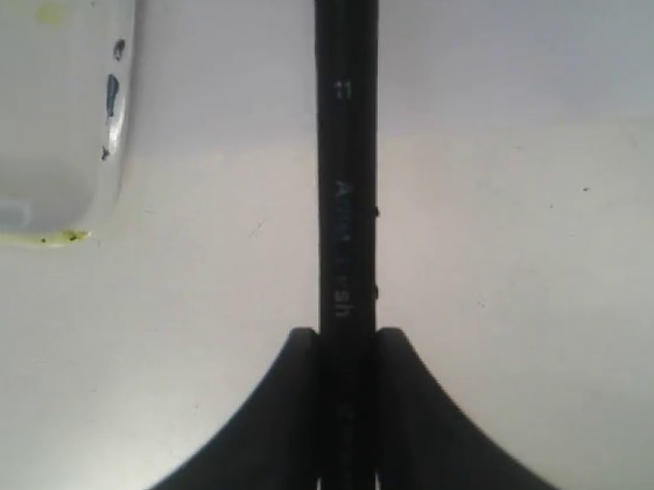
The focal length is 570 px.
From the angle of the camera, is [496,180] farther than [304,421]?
Yes

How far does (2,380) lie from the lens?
0.25m

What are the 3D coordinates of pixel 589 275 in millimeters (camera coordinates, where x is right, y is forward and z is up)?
(99, 216, -11)

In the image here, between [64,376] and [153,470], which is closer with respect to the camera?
[64,376]

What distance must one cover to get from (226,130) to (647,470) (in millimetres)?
248

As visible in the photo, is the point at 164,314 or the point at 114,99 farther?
the point at 164,314

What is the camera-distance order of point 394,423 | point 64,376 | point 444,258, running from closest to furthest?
1. point 394,423
2. point 444,258
3. point 64,376

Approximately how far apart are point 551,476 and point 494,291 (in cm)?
11.6

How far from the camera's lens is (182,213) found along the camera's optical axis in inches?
8.13

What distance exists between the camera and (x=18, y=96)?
0.18 metres

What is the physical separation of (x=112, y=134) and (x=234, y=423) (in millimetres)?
127

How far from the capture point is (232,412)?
0.855 ft

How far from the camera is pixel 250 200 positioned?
0.666 feet

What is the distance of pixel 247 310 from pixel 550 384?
0.13 metres

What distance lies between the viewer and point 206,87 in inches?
7.16

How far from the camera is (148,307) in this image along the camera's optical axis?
0.23 meters

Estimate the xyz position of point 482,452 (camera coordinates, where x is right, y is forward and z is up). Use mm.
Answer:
(20, 75, -26)

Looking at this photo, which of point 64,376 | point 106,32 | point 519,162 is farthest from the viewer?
point 64,376

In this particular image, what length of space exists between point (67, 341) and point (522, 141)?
0.19 meters

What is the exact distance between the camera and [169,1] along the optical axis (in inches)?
6.64

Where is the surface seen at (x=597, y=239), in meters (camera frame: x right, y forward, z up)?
(0.098, 0.208, 0.002)

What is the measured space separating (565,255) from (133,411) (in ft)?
0.64

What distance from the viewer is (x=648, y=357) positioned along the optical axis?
237mm
